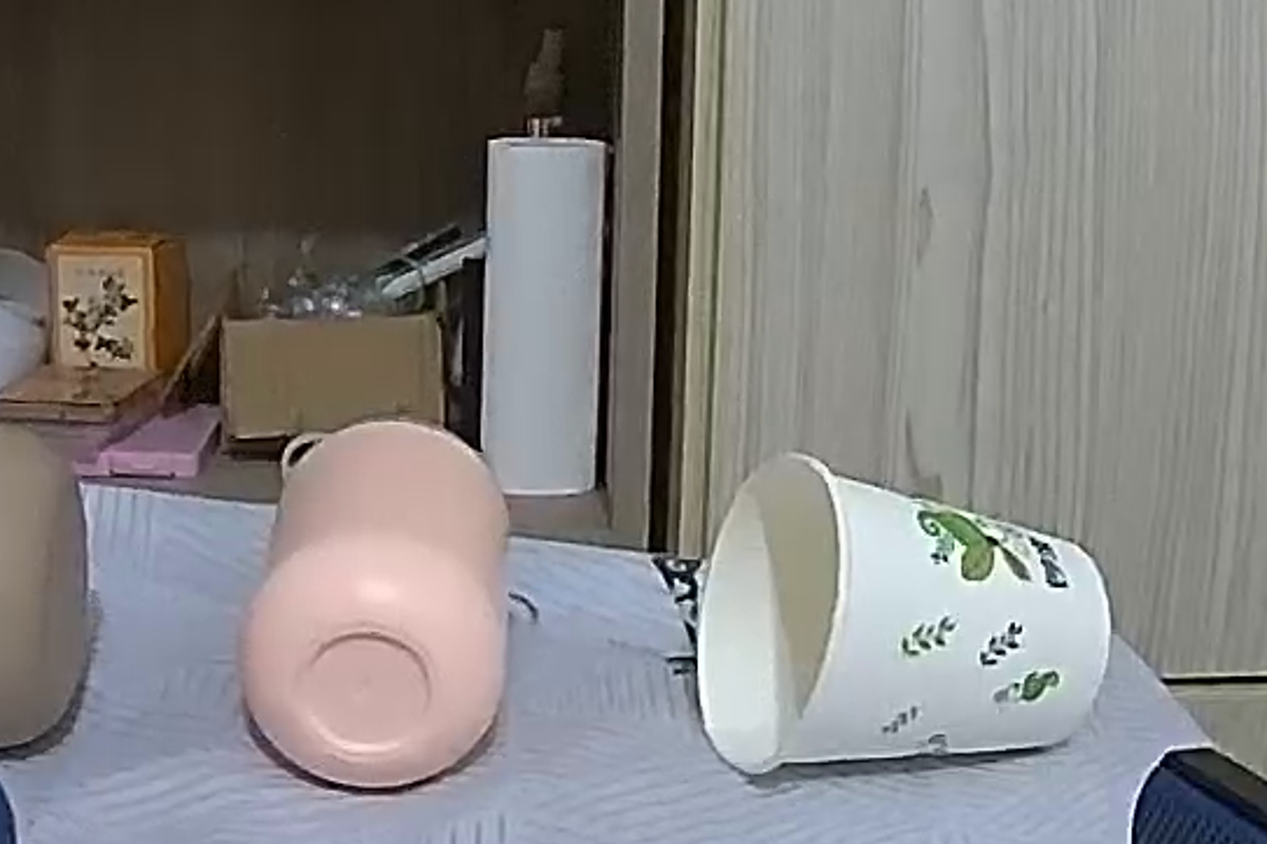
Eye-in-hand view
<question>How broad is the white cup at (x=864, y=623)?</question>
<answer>~60 millimeters</answer>
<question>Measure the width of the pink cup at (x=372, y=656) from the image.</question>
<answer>~53 millimeters</answer>
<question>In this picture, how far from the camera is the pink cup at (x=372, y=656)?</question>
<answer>~362 millimeters</answer>
